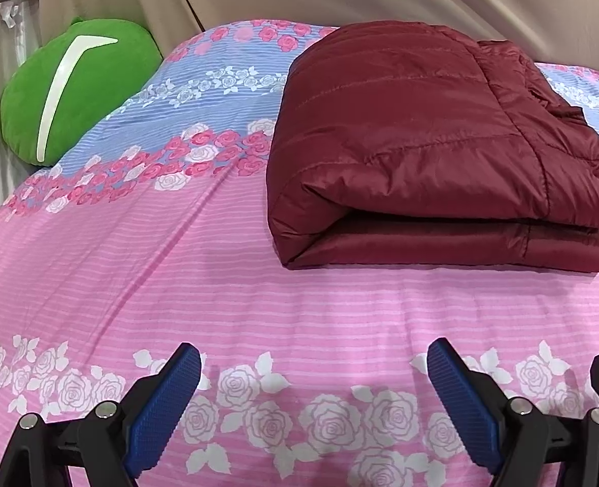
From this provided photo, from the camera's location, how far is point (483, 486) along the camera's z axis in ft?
0.269

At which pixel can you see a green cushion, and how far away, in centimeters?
(74,92), 42.8 centimeters

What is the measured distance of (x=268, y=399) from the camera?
13.1 centimetres

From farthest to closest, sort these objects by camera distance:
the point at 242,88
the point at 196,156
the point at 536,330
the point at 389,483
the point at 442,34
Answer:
the point at 242,88, the point at 196,156, the point at 442,34, the point at 536,330, the point at 389,483

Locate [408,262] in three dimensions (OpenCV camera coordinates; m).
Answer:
(0.063, 0.010, 0.175)

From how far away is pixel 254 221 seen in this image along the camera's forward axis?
23.2 cm

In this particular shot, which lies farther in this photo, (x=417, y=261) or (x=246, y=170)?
(x=246, y=170)

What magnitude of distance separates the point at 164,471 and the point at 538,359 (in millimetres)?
189

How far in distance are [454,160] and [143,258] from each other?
0.216 meters

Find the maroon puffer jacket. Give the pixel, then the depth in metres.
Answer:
[440, 147], 0.145 metres

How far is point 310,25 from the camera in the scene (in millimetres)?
478

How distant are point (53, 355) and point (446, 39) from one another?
414 millimetres

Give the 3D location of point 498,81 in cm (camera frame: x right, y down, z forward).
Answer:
(14.4, -12.2, 17.4)

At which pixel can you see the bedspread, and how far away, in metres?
[160, 255], 0.211 metres

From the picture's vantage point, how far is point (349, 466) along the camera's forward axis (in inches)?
4.06

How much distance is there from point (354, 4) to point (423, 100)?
425 mm

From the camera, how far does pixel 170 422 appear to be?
0.081m

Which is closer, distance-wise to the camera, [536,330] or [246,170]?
[536,330]

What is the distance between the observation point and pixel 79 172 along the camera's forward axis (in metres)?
0.401

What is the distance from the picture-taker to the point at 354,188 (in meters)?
0.149
